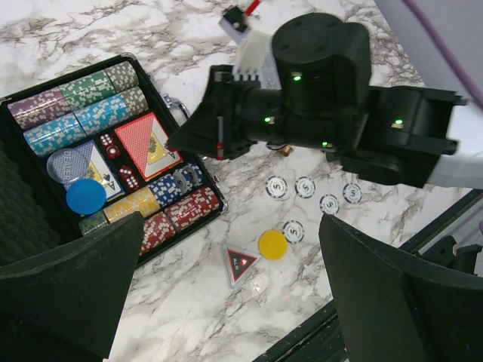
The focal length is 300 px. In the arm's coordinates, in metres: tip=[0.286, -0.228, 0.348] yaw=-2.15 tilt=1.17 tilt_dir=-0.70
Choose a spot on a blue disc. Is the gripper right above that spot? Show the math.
Blue disc: at (86, 196)
Where the gripper would land: (180, 252)
Error right in the image: about -0.134 m
Error up in the image: about 0.071 m
Image right, in the arm's axes = (cos(yaw), sin(yaw)) = (cos(-2.15), sin(-2.15)) = (-0.547, -0.837)
Image up, in the arm's axes = (-sin(yaw), cos(yaw)) = (0.837, -0.547)
Move = error right * image right + error up * image up = -0.134 * (-0.547, -0.837) + 0.071 * (0.837, -0.547) = (0.133, 0.073) m
Goal = tip + move = (0.286, -0.228) + (0.133, 0.073) = (0.419, -0.155) m
Length of the move = sqrt(0.133^2 + 0.073^2) = 0.152 m
Lined up (within 0.02 m)? 0.152 >= 0.02, so no
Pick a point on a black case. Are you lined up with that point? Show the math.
Black case: at (47, 192)
Where the gripper would land: (180, 252)
Error right in the image: about -0.180 m
Error up in the image: about 0.072 m
Image right, in the arm's axes = (cos(yaw), sin(yaw)) = (cos(-2.15), sin(-2.15)) = (-0.547, -0.837)
Image up, in the arm's axes = (-sin(yaw), cos(yaw)) = (0.837, -0.547)
Move = error right * image right + error up * image up = -0.180 * (-0.547, -0.837) + 0.072 * (0.837, -0.547) = (0.159, 0.111) m
Goal = tip + move = (0.286, -0.228) + (0.159, 0.111) = (0.445, -0.117) m
Length of the move = sqrt(0.159^2 + 0.111^2) = 0.194 m
Lined up (within 0.02 m)? 0.194 >= 0.02, so no
